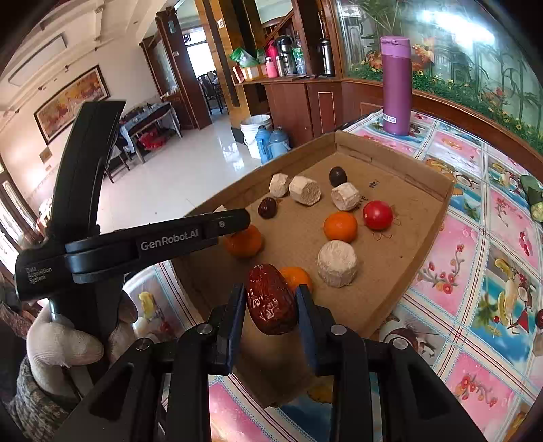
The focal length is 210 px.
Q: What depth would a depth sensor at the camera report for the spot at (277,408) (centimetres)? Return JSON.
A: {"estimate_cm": 11.4}
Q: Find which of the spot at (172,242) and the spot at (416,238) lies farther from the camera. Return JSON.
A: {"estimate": "spot at (416,238)"}
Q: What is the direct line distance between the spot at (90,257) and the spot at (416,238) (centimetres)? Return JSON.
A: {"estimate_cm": 25.8}
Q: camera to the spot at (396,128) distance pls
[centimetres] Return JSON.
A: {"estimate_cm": 33.0}
